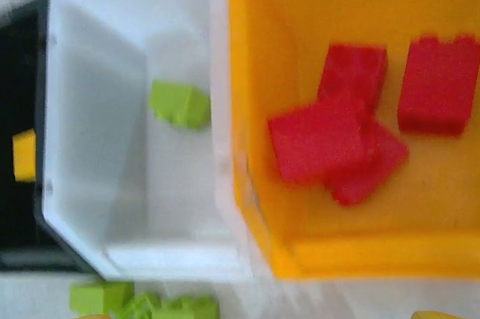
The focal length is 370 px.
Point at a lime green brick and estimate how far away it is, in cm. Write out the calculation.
Position in the image: (179, 104)
Opposite edges: (176, 126), (183, 84)
Size in the image = sqrt((183 - 176)^2 + (126 - 84)^2) = 43 px
Actual size ≈ 2.6 cm
Distance from the camera = focal length * actual size / size in the image = 370 * 2.6 / 43 = 22.4 cm
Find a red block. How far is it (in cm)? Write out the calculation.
Position in the image: (441, 74)
Opposite edges: (431, 133), (446, 43)
Size in the image = sqrt((446 - 431)^2 + (133 - 43)^2) = 91 px
Actual size ≈ 4.3 cm
Distance from the camera = focal length * actual size / size in the image = 370 * 4.3 / 91 = 17.5 cm
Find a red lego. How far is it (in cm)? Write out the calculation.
Position in the image: (316, 139)
Opposite edges: (277, 156), (362, 126)
Size in the image = sqrt((362 - 277)^2 + (156 - 126)^2) = 90 px
Actual size ≈ 3.9 cm
Distance from the camera = focal length * actual size / size in the image = 370 * 3.9 / 90 = 16.0 cm
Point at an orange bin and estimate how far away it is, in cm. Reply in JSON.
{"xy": [472, 207], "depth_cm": 19.3}
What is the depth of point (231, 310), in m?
0.247
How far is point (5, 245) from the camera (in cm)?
29.7
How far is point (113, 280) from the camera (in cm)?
27.1
